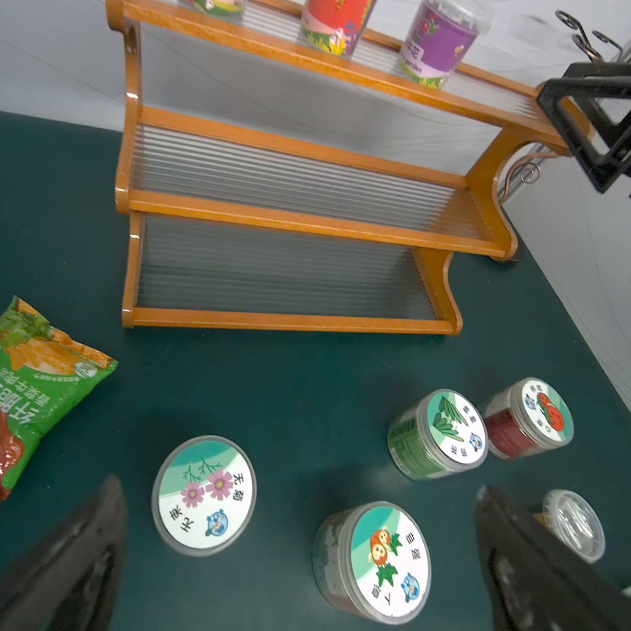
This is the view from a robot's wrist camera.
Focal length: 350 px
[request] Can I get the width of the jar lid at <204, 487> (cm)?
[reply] 8.1 cm
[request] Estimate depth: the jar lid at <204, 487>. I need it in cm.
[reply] 28.9 cm
